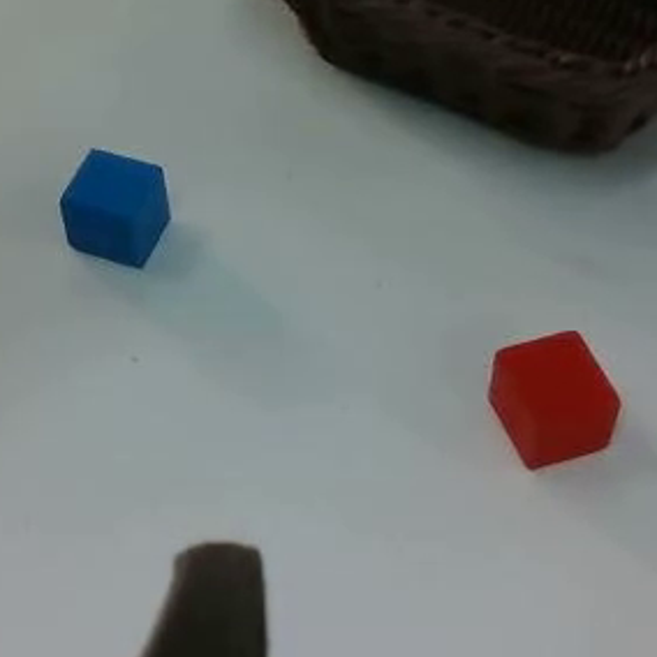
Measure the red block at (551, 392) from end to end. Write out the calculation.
True size ≈ 3.8 cm
Edges: (535, 340), (573, 457)
Apparent size = √((573 - 535)² + (457 - 340)²) = 123 px
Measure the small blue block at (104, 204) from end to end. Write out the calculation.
True size ≈ 4.1 cm
Edges: (62, 192), (167, 222)
Apparent size = √((167 - 62)² + (222 - 192)²) = 109 px
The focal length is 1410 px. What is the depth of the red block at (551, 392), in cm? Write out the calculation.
Distance from the camera = focal length · true size / apparent size = 1410 · 3.8 / 123 = 43.6 cm
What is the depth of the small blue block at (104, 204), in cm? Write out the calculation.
Distance from the camera = focal length · true size / apparent size = 1410 · 4.1 / 109 = 53.0 cm
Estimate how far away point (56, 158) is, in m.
0.554
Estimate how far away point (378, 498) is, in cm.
44.8
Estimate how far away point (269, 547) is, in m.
0.439
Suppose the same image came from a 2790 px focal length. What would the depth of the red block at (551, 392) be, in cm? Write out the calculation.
Distance from the camera = focal length · true size / apparent size = 2790 · 3.8 / 123 = 86.2 cm
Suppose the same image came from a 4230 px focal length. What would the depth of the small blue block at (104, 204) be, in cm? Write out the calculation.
Distance from the camera = focal length · true size / apparent size = 4230 · 4.1 / 109 = 159.1 cm
